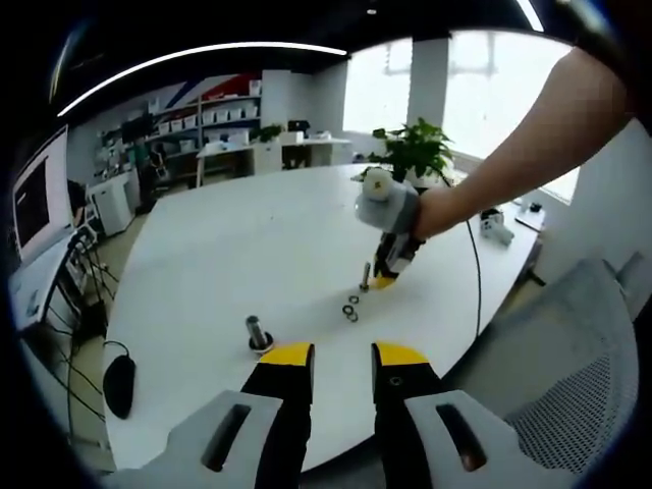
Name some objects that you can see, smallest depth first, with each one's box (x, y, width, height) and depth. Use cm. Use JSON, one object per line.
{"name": "metal bolt", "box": [246, 316, 21, 34], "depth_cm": 25.2}
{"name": "metal bolt", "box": [360, 262, 11, 29], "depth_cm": 39.7}
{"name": "green potted plant", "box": [368, 117, 84, 64], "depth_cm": 85.0}
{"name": "white cabinet", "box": [252, 143, 30, 32], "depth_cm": 269.9}
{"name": "white storage box", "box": [228, 130, 22, 17], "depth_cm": 271.2}
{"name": "green potted plant", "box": [251, 124, 33, 20], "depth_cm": 282.0}
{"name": "white storage box", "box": [279, 131, 25, 14], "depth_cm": 283.7}
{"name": "white storage box", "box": [170, 119, 13, 13], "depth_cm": 325.8}
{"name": "white storage box", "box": [183, 114, 15, 14], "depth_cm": 340.7}
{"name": "white storage box", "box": [179, 140, 17, 13], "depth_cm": 358.5}
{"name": "white storage box", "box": [202, 110, 13, 15], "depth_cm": 360.5}
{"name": "white storage box", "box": [215, 109, 14, 14], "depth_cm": 373.5}
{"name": "white storage box", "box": [250, 79, 12, 18], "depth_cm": 377.7}
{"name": "white storage box", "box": [228, 108, 14, 12], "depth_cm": 389.1}
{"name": "white storage box", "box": [244, 105, 14, 13], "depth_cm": 406.4}

